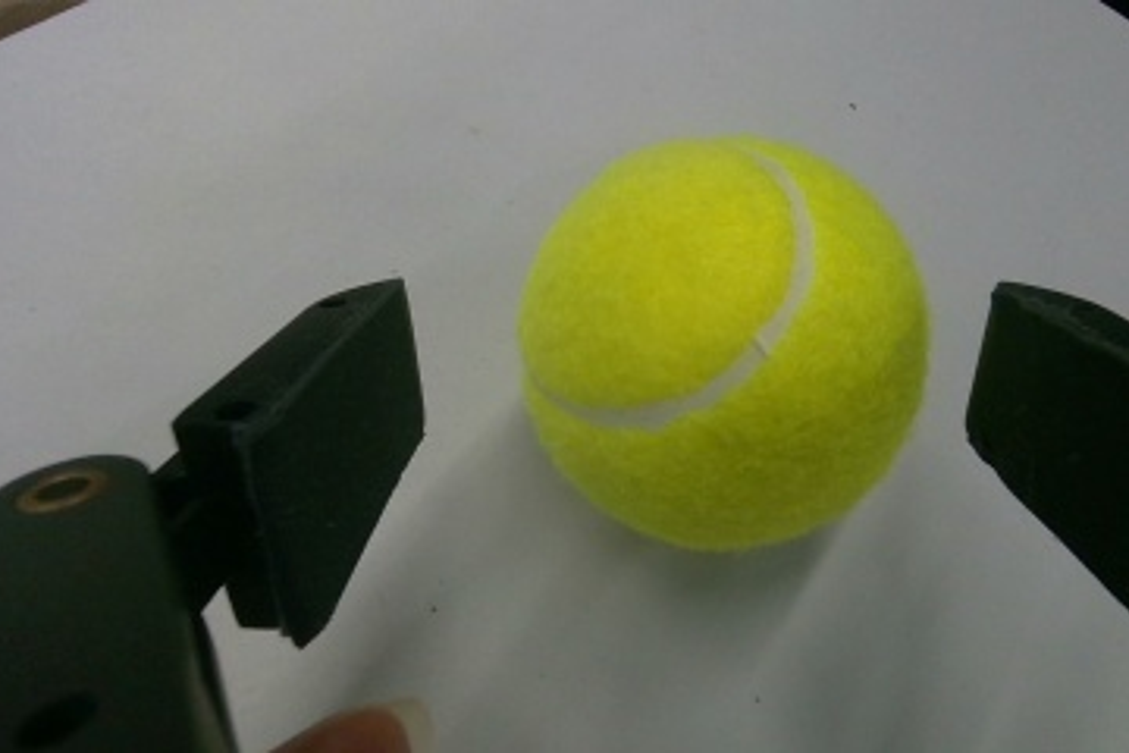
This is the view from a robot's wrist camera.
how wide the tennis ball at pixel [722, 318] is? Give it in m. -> 0.058 m.
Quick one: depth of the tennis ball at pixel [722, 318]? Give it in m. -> 0.084 m.
